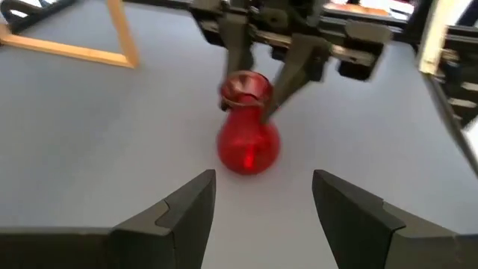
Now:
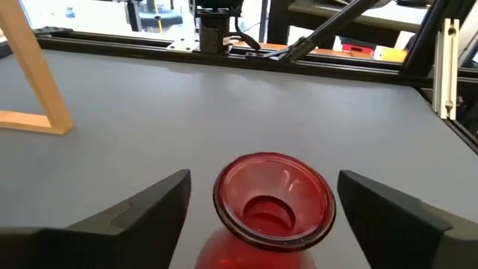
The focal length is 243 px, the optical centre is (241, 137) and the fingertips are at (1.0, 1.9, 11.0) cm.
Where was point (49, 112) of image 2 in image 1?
[127, 52]
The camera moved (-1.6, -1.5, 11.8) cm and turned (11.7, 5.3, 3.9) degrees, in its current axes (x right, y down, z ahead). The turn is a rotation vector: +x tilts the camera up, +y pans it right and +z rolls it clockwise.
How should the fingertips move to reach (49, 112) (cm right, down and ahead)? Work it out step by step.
In image 1: (127, 52)
Lens distortion: small
Without the rotation = (127, 52) rotated by (-11.7, -5.3, -3.9) degrees = (100, 110)
Disparity in x = 100 − 49 = 51 px
Pixels from centre = 100 − 241 = -141 px
Depth = (focal length × move right − pixels from centre × move ahead) ÷ disparity = (243 × (-1.6) − (-141) × 11.8) ÷ 51 = (-388.8 − (-1663.8)) ÷ 51 = 1275 ÷ 51 = 25.0 cm
Right of the camera ≈ -20.1 cm
Down from the camera ≈ -2.6 cm
From the fingertips = (right, down, depth) − fingertips = (-20.1, -2.6, 25.0) − (1.0, 1.9, 11.0) = (-21.1, -4.5, 14.0) cm
Would closing now pinch that exact spot? no
